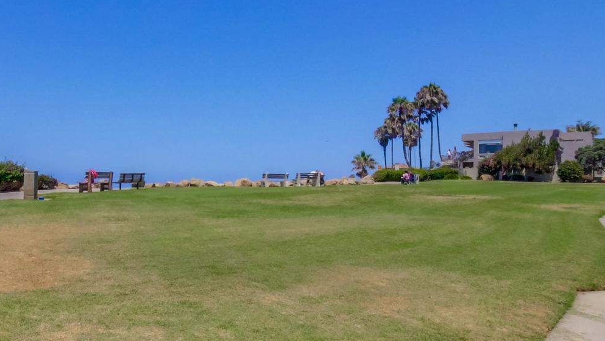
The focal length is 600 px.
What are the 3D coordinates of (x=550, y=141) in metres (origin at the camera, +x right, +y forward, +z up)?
(27.66, 73.36, 3.17)

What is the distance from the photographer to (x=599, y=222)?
19.4 meters

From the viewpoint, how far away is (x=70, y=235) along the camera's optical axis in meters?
11.4

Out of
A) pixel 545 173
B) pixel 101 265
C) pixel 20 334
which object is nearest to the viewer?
pixel 20 334

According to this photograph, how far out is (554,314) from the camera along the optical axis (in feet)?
25.2

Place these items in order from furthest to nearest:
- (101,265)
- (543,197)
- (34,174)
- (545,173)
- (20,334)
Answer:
(545,173) → (543,197) → (34,174) → (101,265) → (20,334)

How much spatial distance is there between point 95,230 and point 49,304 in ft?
20.3

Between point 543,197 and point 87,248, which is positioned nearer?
point 87,248

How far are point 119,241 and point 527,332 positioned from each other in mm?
7125

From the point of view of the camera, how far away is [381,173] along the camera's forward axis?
5777 cm

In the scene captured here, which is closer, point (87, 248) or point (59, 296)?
point (59, 296)

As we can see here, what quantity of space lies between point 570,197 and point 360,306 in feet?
85.8

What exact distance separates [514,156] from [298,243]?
63390 millimetres

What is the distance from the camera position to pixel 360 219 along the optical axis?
16.8m

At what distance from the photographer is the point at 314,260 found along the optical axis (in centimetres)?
998

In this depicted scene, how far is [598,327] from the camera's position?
737cm

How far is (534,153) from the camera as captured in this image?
230ft

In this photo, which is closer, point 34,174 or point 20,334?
point 20,334

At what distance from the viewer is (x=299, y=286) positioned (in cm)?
800

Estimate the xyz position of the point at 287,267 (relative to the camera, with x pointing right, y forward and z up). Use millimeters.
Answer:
(-263, 9259, -1500)

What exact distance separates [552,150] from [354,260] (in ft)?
219

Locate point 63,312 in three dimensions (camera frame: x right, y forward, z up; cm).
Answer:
(-251, 595, -149)

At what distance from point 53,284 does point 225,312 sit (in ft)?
7.92
